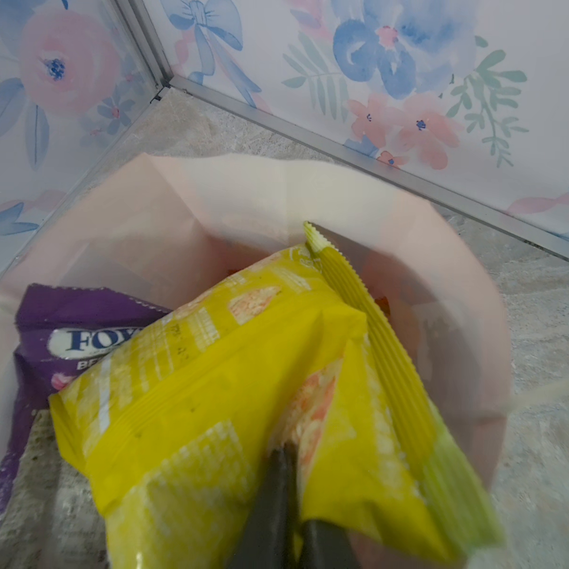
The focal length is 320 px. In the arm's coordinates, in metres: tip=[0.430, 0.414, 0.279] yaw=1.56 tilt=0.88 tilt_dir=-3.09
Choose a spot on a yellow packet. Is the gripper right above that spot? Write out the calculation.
Yellow packet: at (173, 417)
Going straight down, the gripper lands at: (289, 466)
Offset right in the image ≈ -0.034 m
Offset up in the image ≈ 0.013 m
Image right, in the arm's axes = (cos(yaw), sin(yaw)) = (cos(1.56), sin(1.56)) = (0.011, 1.000)
Image up, in the arm's axes = (-sin(yaw), cos(yaw)) = (-1.000, 0.011)
Move = offset right × image right + offset up × image up = -0.034 × (0.011, 1.000) + 0.013 × (-1.000, 0.011) = (-0.013, -0.034) m
Goal = tip + move = (0.430, 0.414) + (-0.013, -0.034) = (0.417, 0.380) m
Length of the move = √((-0.013)² + (-0.034)²) = 0.036 m
Lined up (within 0.02 m)? 0.036 ≥ 0.02, so no
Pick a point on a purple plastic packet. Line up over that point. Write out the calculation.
Purple plastic packet: at (75, 325)
Going straight down, the gripper lands at: (289, 466)
Offset right in the image ≈ -0.088 m
Offset up in the image ≈ 0.047 m
Image right, in the arm's axes = (cos(yaw), sin(yaw)) = (cos(1.56), sin(1.56)) = (0.011, 1.000)
Image up, in the arm's axes = (-sin(yaw), cos(yaw)) = (-1.000, 0.011)
Move = offset right × image right + offset up × image up = -0.088 × (0.011, 1.000) + 0.047 × (-1.000, 0.011) = (-0.048, -0.087) m
Goal = tip + move = (0.430, 0.414) + (-0.048, -0.087) = (0.382, 0.327) m
Length of the move = √((-0.048)² + (-0.087)²) = 0.099 m
Lined up before moving (within 0.02 m)? 0.099 ≥ 0.02, so no
